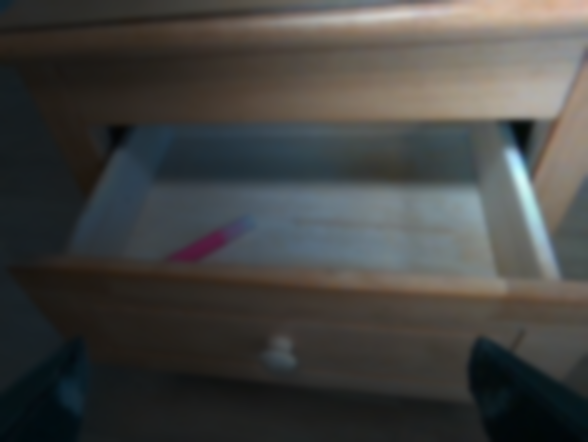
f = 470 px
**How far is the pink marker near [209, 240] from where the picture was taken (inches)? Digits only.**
17.1

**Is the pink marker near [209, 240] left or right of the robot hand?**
left

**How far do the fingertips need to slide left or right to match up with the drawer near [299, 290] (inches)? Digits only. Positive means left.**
-1.3

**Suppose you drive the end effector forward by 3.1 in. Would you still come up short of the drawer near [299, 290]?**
Yes.

